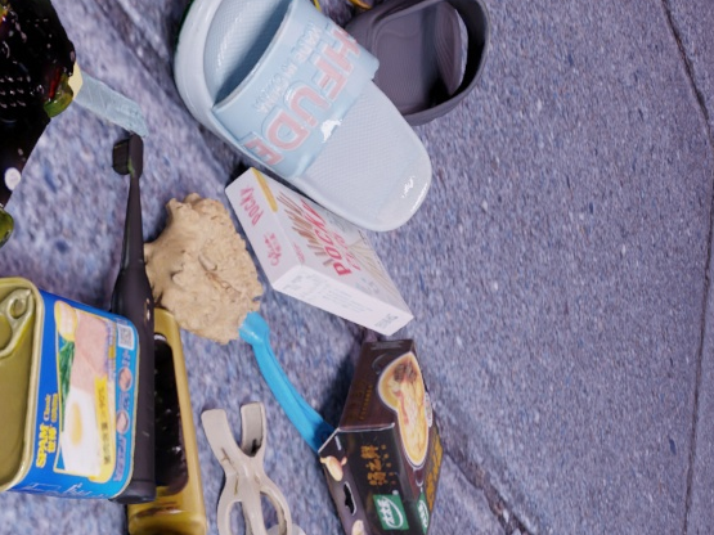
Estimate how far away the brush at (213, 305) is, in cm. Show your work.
Edge pixels: (186, 195), (314, 452)
True span parallel to the image plane ≈ 18.6 cm
Span in the image = √((314 − 186)² + (452 − 195)²) = 287 px
Focal length ≈ 1180 px
Depth = focal length × true span ÷ span in the image = 1180 × 18.6 ÷ 287 = 76.5 cm
